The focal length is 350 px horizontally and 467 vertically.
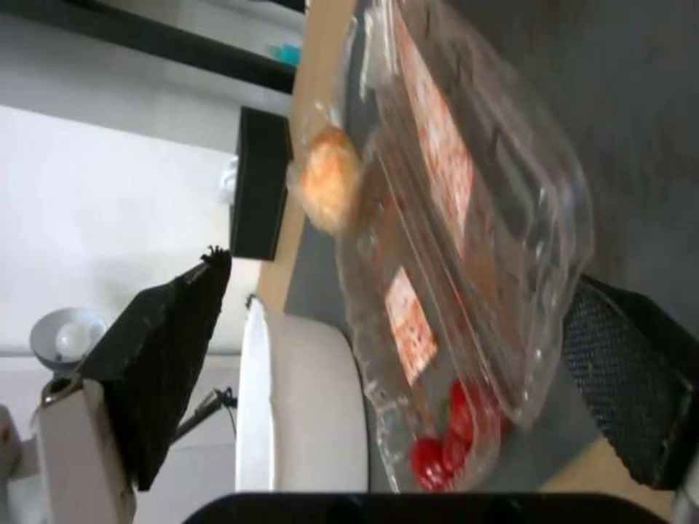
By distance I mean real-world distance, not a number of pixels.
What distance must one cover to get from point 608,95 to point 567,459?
11.6 centimetres

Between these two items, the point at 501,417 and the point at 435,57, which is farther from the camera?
the point at 435,57

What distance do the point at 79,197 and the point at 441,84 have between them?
758 mm

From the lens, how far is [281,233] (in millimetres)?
695

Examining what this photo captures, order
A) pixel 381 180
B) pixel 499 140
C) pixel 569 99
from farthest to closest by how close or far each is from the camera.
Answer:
pixel 381 180, pixel 499 140, pixel 569 99

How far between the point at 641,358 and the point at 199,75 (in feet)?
3.167

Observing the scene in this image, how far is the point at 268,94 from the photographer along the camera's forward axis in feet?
3.116

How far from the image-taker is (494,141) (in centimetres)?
19.8

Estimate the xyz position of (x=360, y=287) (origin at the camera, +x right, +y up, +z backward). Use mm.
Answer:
(9, -18, -312)

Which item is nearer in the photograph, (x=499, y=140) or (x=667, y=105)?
(x=667, y=105)

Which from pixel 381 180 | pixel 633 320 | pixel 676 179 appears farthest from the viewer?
pixel 381 180

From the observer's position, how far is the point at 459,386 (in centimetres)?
18.9

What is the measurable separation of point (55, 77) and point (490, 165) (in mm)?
816

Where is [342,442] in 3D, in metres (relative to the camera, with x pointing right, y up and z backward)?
(-0.007, -0.117, -0.299)

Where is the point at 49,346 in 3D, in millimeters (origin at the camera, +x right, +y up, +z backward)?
(-590, -127, -685)

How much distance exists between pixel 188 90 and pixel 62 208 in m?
0.319

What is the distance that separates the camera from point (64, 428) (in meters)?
0.065

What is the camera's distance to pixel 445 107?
0.776ft

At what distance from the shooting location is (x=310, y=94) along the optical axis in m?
0.575

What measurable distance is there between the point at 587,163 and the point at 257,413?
414mm

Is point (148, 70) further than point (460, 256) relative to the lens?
Yes

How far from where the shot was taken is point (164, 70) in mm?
812

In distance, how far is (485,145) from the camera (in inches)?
8.02
